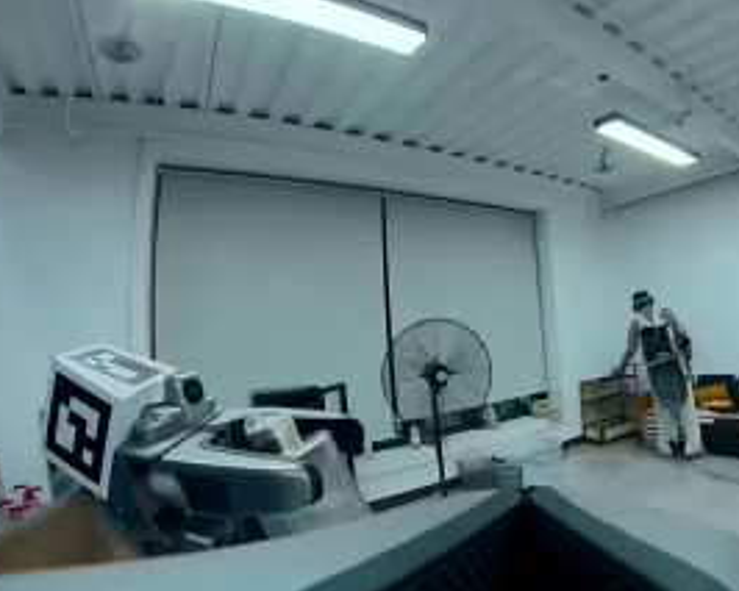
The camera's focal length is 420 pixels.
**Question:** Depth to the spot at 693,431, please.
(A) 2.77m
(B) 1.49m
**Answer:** (A) 2.77m

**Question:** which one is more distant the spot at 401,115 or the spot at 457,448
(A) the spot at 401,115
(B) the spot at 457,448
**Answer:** (B) the spot at 457,448

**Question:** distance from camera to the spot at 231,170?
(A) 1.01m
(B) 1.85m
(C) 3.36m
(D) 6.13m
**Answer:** (C) 3.36m

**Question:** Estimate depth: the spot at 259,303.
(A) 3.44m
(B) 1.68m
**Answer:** (A) 3.44m

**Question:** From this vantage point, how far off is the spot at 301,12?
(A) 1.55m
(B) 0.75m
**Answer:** (A) 1.55m

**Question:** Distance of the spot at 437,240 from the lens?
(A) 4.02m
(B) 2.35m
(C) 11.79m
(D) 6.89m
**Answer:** (A) 4.02m

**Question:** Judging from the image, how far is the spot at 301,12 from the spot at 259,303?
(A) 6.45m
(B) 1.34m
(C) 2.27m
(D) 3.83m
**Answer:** (C) 2.27m

